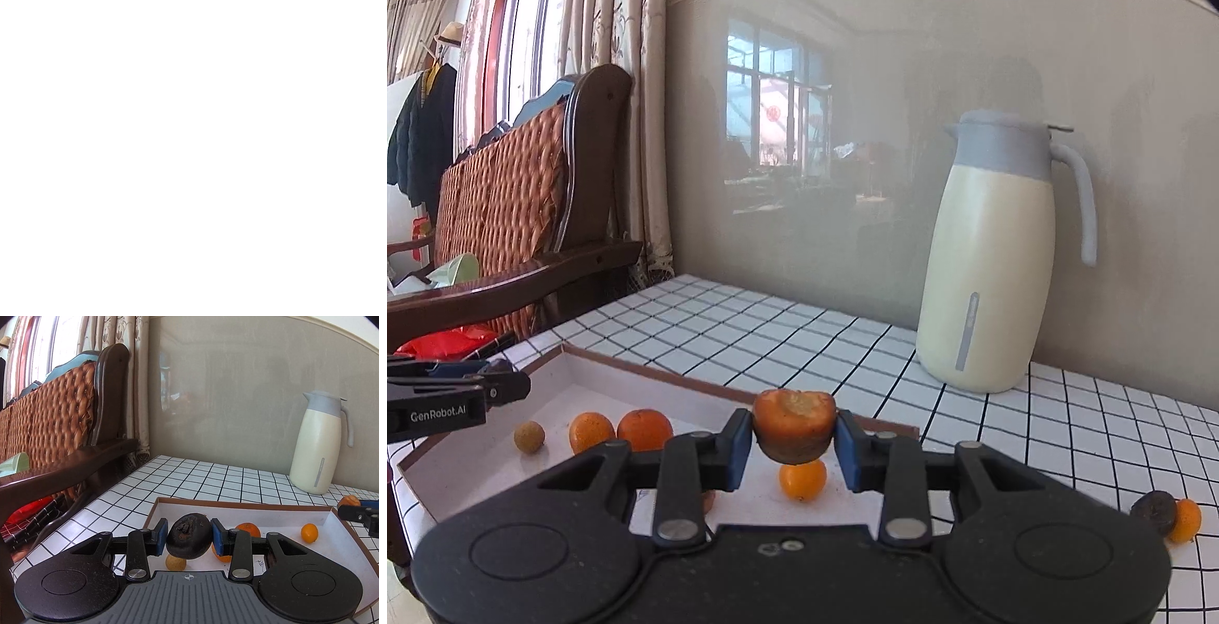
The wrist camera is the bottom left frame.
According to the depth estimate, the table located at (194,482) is 0.440 metres from the camera.
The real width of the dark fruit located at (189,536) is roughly 0.032 metres.
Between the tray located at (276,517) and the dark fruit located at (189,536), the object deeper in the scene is the tray.
